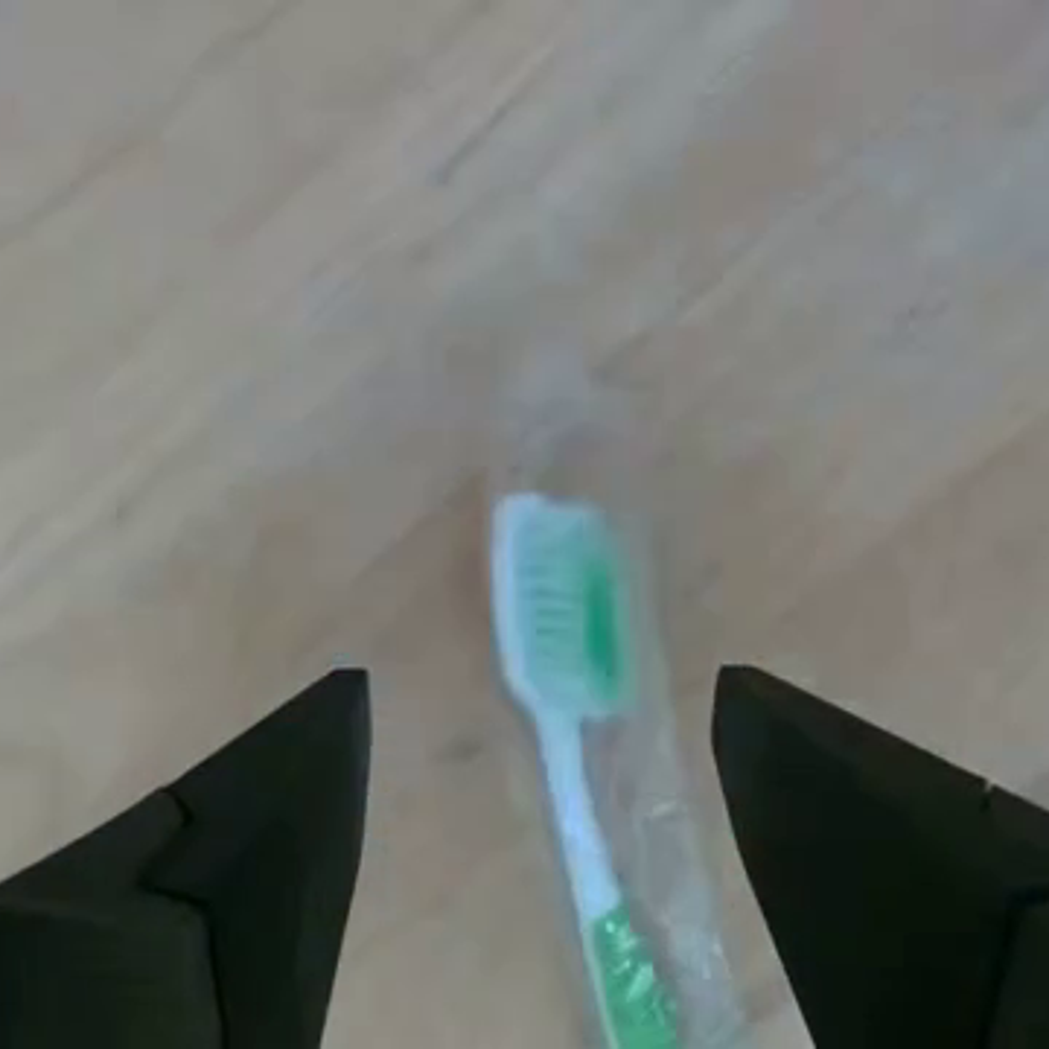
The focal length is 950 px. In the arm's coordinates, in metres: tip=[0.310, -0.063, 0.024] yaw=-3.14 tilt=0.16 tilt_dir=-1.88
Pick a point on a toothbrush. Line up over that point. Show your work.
Toothbrush: at (563, 622)
Spot straight below the gripper: (505, 612)
Offset right in the picture ≈ 0.009 m
Offset up in the picture ≈ -0.002 m
Picture right, in the arm's axes = (cos(yaw), sin(yaw)) = (cos(-3.14), sin(-3.14)) = (-1.000, -0.002)
Picture up, in the arm's axes = (-sin(yaw), cos(yaw)) = (0.002, -1.000)
Move = offset right × picture right + offset up × picture up = 0.009 × (-1.000, -0.002) + (-0.002) × (0.002, -1.000) = (-0.009, 0.002) m
Target = tip + move = (0.310, -0.063) + (-0.009, 0.002) = (0.301, -0.061) m
Length of the move = √((-0.009)² + 0.002²) = 0.009 m
Lined up already (within 0.02 m)? 0.009 < 0.02, so yes
